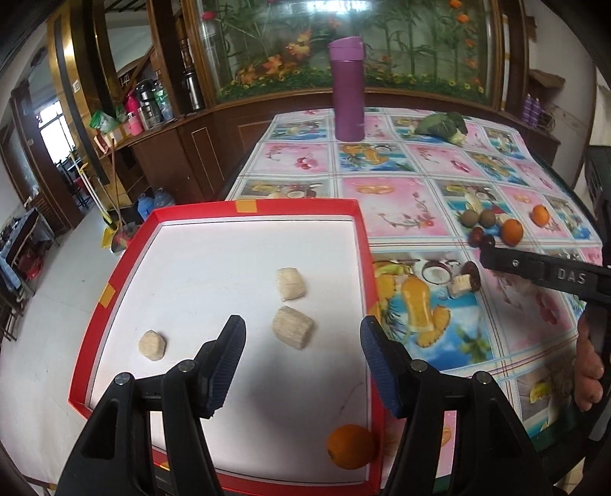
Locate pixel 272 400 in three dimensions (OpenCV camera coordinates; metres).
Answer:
(-0.022, 0.102, 0.146)

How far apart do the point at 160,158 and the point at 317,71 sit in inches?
44.09

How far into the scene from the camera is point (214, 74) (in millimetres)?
1026

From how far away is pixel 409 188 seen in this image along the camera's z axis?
0.31 meters

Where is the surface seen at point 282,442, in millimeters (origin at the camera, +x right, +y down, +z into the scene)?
(-14, 126, 125)

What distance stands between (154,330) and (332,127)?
0.54 m

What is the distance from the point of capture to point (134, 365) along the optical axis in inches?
6.23

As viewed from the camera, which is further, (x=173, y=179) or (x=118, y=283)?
(x=173, y=179)

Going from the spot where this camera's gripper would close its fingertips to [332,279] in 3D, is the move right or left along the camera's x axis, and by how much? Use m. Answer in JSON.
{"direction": "right", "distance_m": 0.027}

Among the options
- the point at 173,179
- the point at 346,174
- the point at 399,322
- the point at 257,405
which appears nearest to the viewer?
the point at 257,405

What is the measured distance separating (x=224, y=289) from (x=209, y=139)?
1.40m

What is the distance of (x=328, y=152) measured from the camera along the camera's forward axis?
1.341 ft

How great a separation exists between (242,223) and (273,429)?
0.22 metres

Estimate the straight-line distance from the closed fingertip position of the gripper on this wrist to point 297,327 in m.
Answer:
0.03

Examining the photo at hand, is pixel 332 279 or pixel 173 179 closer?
pixel 332 279

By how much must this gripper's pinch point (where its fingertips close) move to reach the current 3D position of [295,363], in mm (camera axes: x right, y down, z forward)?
(-6, 44, 33)

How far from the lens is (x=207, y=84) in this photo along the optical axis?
1.03 m

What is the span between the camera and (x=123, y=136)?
3.903 feet

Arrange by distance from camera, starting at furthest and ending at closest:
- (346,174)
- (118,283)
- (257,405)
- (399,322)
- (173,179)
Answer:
(173,179), (346,174), (118,283), (399,322), (257,405)

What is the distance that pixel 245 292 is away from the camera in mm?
207

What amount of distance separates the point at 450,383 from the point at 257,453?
134mm

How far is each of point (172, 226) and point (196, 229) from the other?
4.5 cm

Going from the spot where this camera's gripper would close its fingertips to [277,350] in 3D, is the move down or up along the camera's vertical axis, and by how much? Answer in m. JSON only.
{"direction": "down", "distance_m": 0.036}

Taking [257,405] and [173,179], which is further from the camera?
[173,179]

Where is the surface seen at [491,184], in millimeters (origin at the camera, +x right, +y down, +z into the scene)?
(336, -133, 304)

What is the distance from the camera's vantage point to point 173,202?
137.3cm

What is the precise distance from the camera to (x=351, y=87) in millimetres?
351
